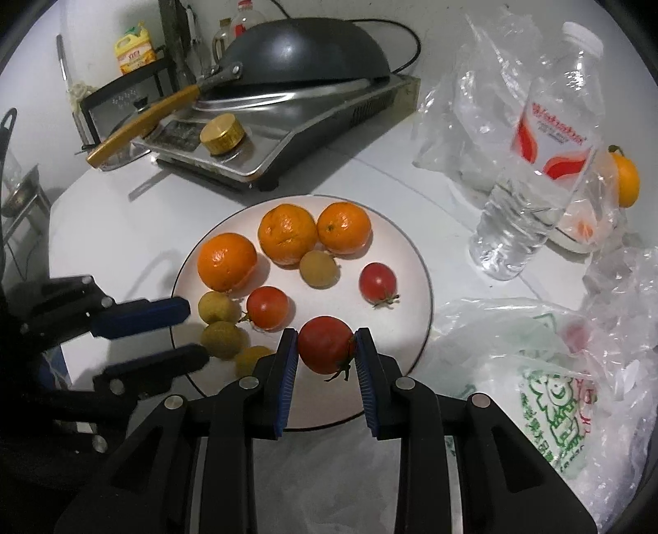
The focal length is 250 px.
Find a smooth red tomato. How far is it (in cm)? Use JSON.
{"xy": [325, 344], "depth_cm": 10.9}
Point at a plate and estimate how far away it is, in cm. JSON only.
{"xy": [419, 263], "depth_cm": 16.4}
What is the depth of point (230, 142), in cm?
18.7
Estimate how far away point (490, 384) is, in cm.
13.9
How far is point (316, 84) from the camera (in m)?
0.256
